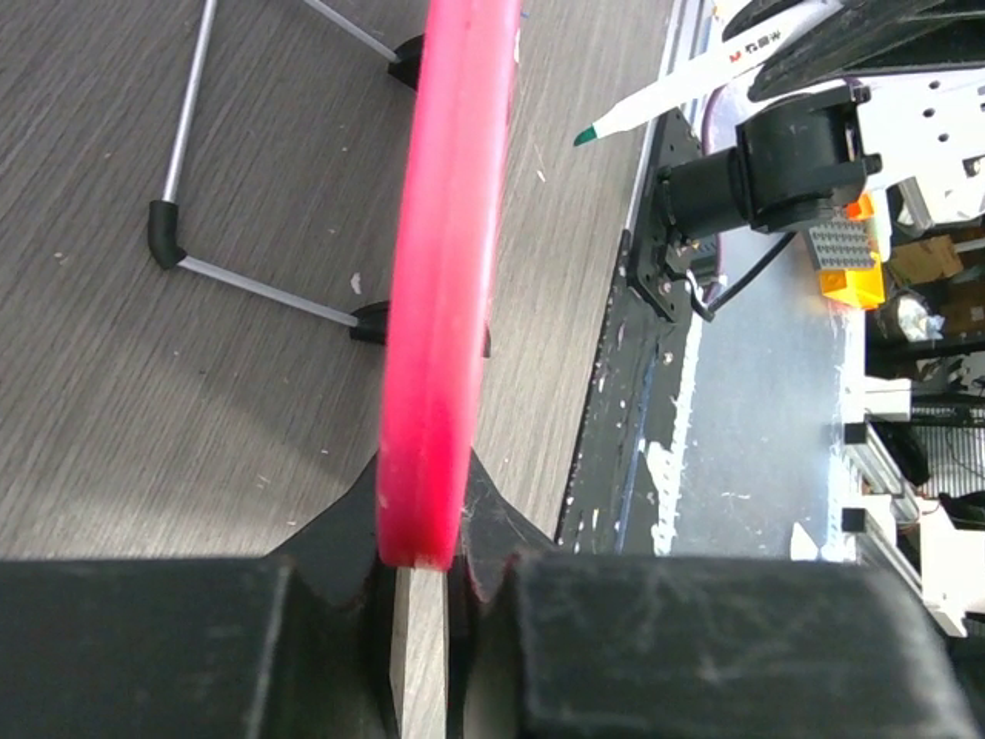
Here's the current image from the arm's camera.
Q1. fingertips to the marker @ [721, 65], forward component along the tool axis only (inches)? Just the number.
A1. 3.9

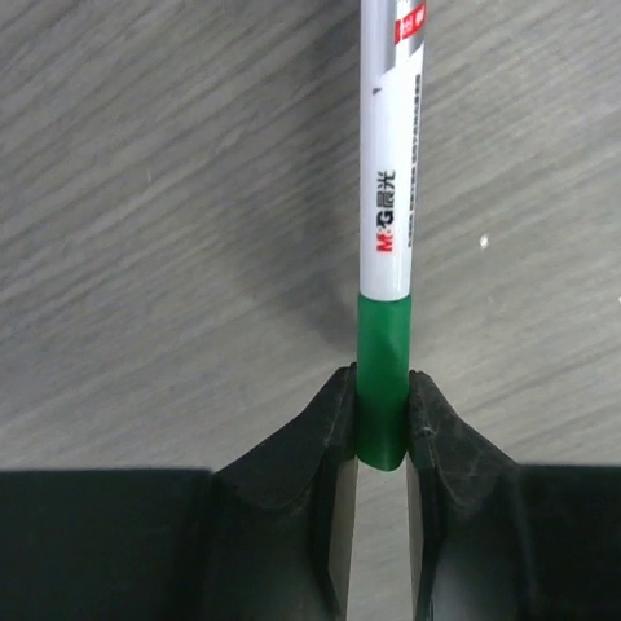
Q2. fingertips to the marker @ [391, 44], forward component along the tool axis only (inches)? Just the number.
A2. 0.3

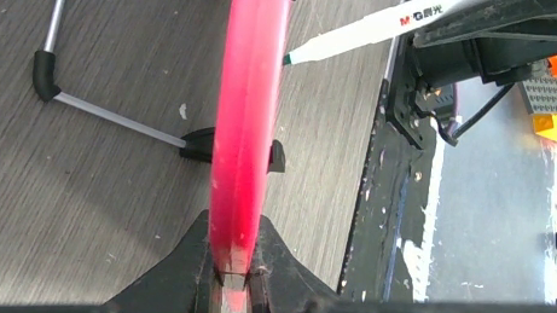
Q3. fingertips to the marker, forward component along the tool axis only (inches)? Just the number.
A3. 2.8

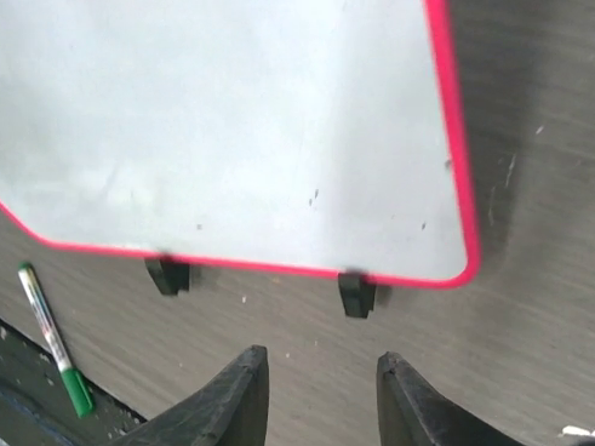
Q4. fingertips to the green cap, forward component along the tool axis only (inches)? Just the number.
A4. 5.8

